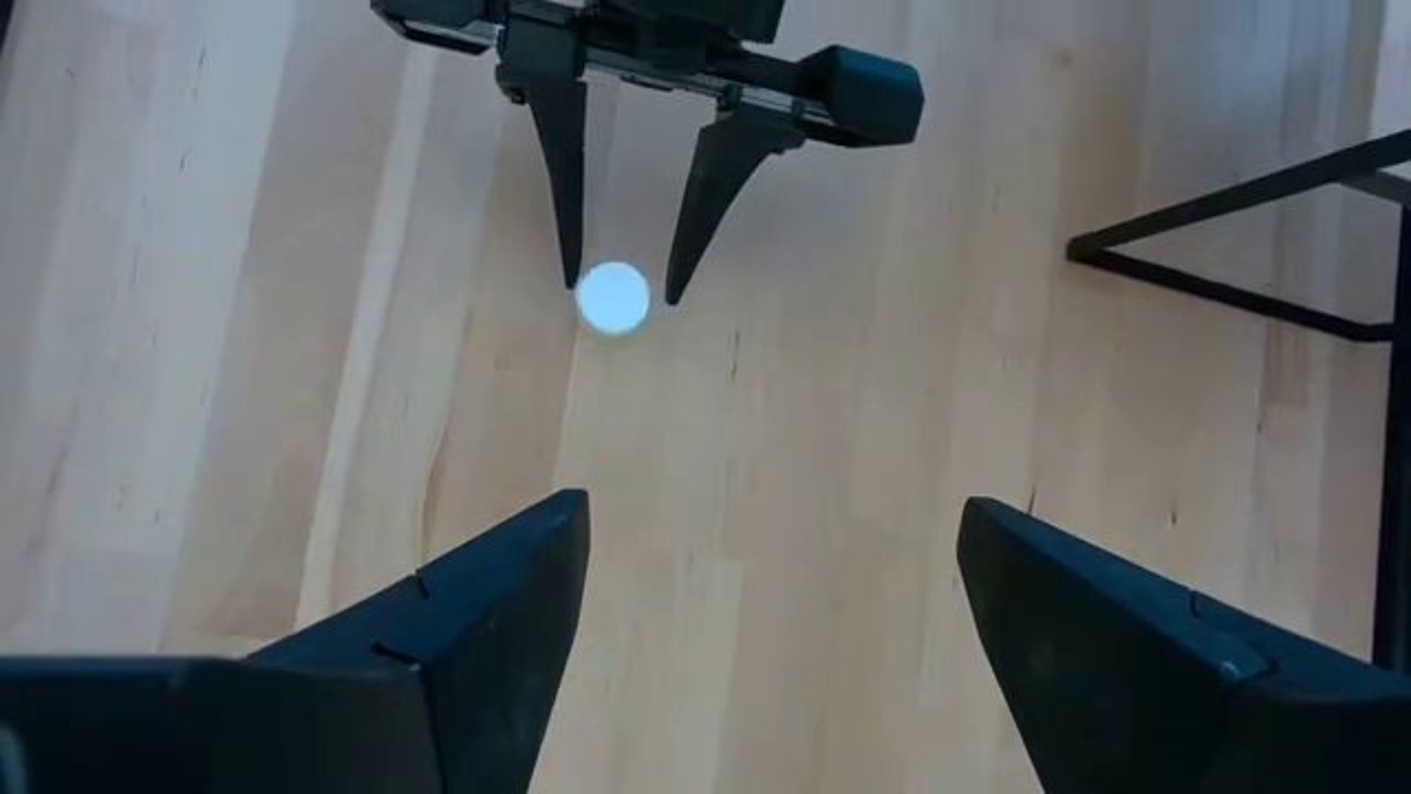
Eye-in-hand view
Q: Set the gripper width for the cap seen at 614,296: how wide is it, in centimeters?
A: 2.8 cm
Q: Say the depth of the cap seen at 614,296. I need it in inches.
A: 10.6 in
